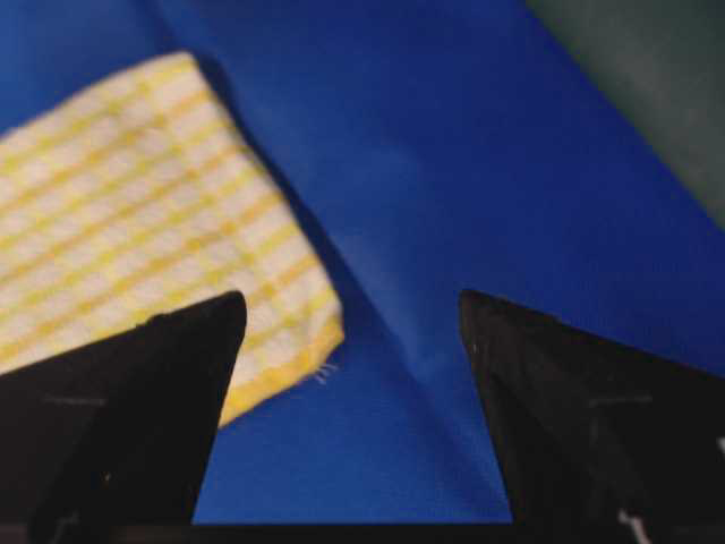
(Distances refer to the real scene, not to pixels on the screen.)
spatial distance the spot at pixel (x=356, y=451) to the spot at pixel (x=351, y=43):
15.8 centimetres.
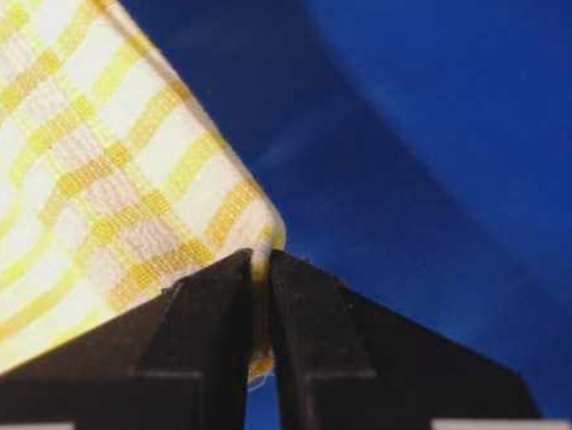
spatial distance the spot at pixel (x=388, y=49) to the spot at pixel (x=471, y=26):
2.6 centimetres.
